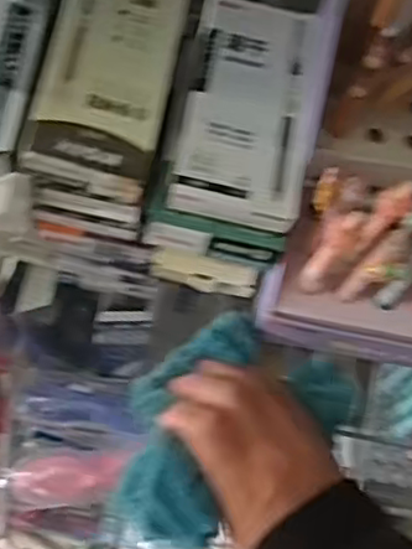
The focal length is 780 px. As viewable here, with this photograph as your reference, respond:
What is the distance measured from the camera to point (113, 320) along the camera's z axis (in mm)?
649

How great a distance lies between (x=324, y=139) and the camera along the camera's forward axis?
1.608ft

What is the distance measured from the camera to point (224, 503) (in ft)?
1.42

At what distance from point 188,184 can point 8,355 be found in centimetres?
46.7

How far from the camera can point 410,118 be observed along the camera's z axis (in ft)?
1.66

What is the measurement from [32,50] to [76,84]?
0.03 m

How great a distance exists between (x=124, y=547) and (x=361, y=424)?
40.9cm

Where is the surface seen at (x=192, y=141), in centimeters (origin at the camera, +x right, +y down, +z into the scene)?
(-0.8, -7.6, 44.7)

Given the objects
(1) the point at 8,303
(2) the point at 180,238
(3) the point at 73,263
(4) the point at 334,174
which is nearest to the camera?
(4) the point at 334,174

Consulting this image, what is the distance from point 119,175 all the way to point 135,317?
23.4 cm

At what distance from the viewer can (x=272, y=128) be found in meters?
0.47

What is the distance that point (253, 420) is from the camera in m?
0.44

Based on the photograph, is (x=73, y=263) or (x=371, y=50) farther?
(x=73, y=263)

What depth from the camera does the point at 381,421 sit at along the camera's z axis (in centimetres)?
80.5

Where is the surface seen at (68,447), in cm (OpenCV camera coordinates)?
(-14.2, 17.9, 79.9)

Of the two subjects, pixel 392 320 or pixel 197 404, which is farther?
pixel 392 320

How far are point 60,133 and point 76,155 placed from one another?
16mm

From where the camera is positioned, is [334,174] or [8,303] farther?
[8,303]

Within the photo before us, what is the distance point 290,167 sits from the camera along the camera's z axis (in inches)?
18.00

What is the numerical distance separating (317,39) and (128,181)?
0.15 metres

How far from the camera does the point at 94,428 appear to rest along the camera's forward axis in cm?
80.2

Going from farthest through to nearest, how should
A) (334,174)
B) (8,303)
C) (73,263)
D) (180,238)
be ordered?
(8,303), (73,263), (180,238), (334,174)

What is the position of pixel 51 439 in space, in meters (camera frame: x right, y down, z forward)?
(-0.163, 0.173, 0.812)
